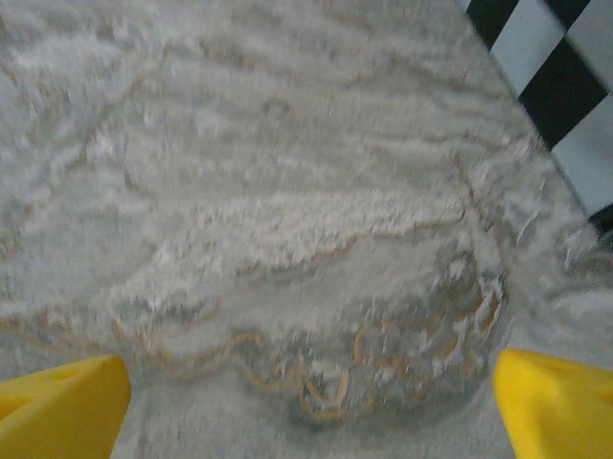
Input: Distance from camera: which is greater, the spot at (510, 426) or the spot at (424, 96)? Answer in a sentence.
Output: Between the spot at (424, 96) and the spot at (510, 426), the one that lies farther from the camera is the spot at (424, 96).
Input: Distance from camera: which is greater, the spot at (571, 88) or the spot at (490, 62)? Answer in a sentence.
Output: Between the spot at (490, 62) and the spot at (571, 88), the one that lies farther from the camera is the spot at (490, 62).
Input: Distance from camera: which is greater, the spot at (527, 180) or the spot at (83, 195)? Answer in a sentence.
Output: Between the spot at (83, 195) and the spot at (527, 180), the one that lies farther from the camera is the spot at (527, 180).
Input: Looking at this photo, what's the depth of the spot at (554, 229)? No need to be exact. Answer in a sentence.
Output: From the viewpoint of this photo, the spot at (554, 229) is 18 centimetres away.
Input: Next, the distance between the spot at (424, 96) and the spot at (527, 180). No need to be exact. Answer in a sentence.
Output: The distance separating the spot at (424, 96) and the spot at (527, 180) is roughly 7 centimetres.
